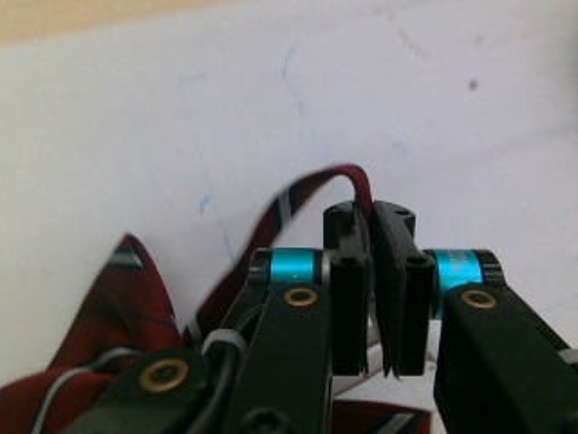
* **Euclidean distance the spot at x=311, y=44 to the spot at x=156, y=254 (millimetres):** 132
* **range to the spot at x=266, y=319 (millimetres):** 66
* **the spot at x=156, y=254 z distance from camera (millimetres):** 167
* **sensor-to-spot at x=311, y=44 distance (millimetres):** 207
